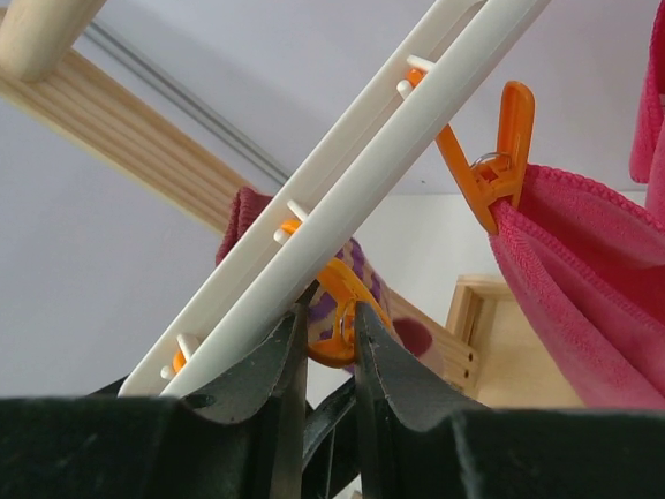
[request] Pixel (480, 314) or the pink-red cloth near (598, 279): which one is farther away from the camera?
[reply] pixel (480, 314)
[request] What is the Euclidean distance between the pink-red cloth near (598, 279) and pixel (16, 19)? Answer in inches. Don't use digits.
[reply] eleven inches
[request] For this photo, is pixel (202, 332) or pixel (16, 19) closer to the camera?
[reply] pixel (202, 332)
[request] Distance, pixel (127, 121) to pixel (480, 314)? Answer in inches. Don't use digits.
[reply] nineteen inches
